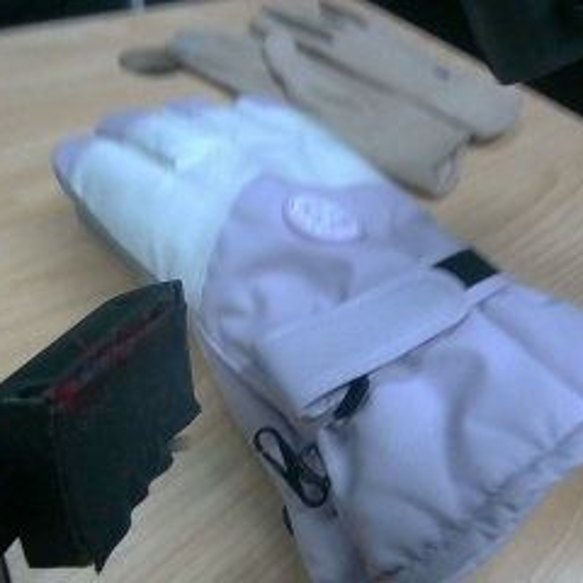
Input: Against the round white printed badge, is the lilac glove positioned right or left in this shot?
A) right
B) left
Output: A
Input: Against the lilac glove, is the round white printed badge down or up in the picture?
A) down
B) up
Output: B
